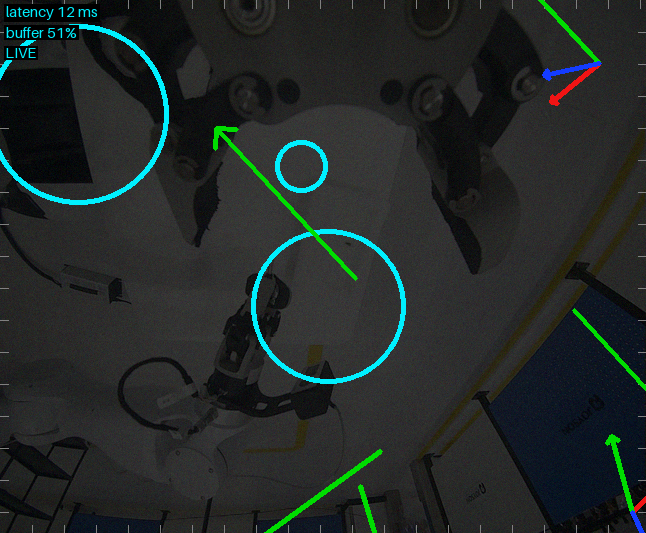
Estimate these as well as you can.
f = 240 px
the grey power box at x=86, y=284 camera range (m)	1.2
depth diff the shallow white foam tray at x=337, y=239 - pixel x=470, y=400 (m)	-1.9
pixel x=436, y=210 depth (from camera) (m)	1.2
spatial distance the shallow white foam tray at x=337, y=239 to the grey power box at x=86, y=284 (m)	1.4
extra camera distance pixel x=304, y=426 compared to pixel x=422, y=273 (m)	0.8
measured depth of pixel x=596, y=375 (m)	1.4
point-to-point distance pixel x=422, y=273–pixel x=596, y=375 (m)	1.3
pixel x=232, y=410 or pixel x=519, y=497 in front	pixel x=232, y=410
